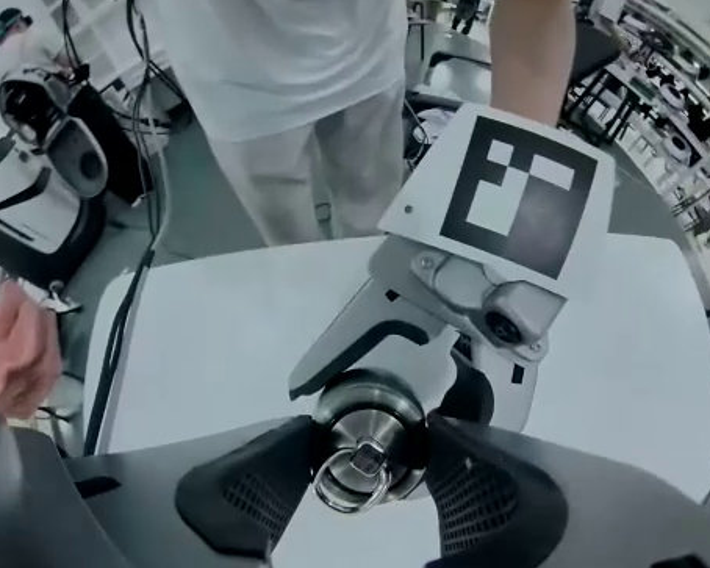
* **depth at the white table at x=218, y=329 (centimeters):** 25.1
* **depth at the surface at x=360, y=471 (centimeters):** 7.8
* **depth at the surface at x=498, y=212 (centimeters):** 7.5
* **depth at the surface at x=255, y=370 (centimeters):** 22.9
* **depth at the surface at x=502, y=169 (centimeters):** 7.3
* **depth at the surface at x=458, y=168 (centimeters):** 7.8
